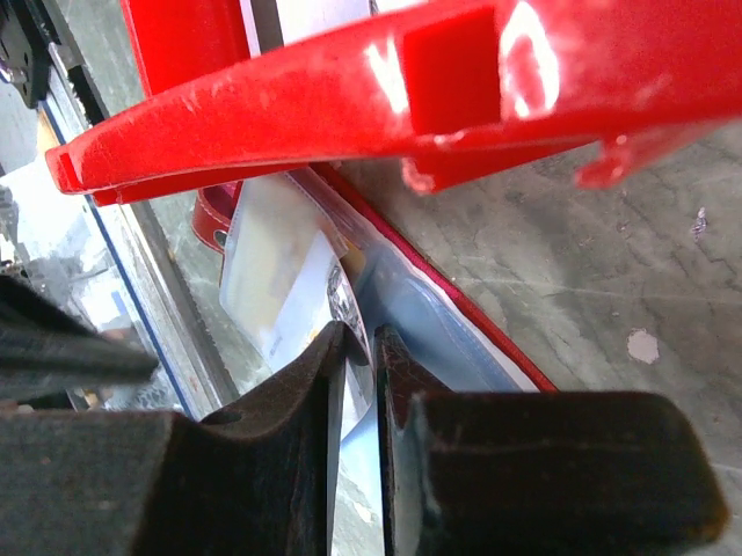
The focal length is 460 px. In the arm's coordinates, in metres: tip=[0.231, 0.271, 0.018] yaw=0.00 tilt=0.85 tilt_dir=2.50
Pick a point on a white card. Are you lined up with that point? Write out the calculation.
White card: pixel (311, 298)
Spot straight below the gripper: (370, 326)
Error right in the picture ~ -0.025 m
Error up in the picture ~ 0.003 m
Picture right, in the arm's axes = (cos(yaw), sin(yaw)) = (cos(0.00), sin(0.00)) = (1.000, 0.000)
Picture up, in the arm's axes = (-sin(yaw), cos(yaw)) = (0.000, 1.000)
Move = error right * picture right + error up * picture up = -0.025 * (1.000, 0.000) + 0.003 * (0.000, 1.000) = (-0.025, 0.003) m
Target = tip + move = (0.231, 0.271) + (-0.025, 0.003) = (0.206, 0.274) m
Length of the move = sqrt((-0.025)**2 + 0.003**2) = 0.025 m
Lined up (within 0.02 m)? 0.025 >= 0.02, so no
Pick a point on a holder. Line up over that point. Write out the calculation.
Holder: pixel (470, 336)
Spot straight below the gripper: (370, 326)
Error right in the picture ~ 0.034 m
Error up in the picture ~ 0.008 m (as if seen from straight overhead; perspective puts the point's pixel below the landing spot)
Picture right, in the arm's axes = (cos(yaw), sin(yaw)) = (cos(0.00), sin(0.00)) = (1.000, 0.000)
Picture up, in the arm's axes = (-sin(yaw), cos(yaw)) = (0.000, 1.000)
Move = error right * picture right + error up * picture up = 0.034 * (1.000, 0.000) + 0.008 * (0.000, 1.000) = (0.034, 0.008) m
Target = tip + move = (0.231, 0.271) + (0.034, 0.008) = (0.265, 0.279) m
Length of the move = sqrt(0.034**2 + 0.008**2) = 0.035 m
Lined up before moving (within 0.02 m)? 0.035 >= 0.02, so no
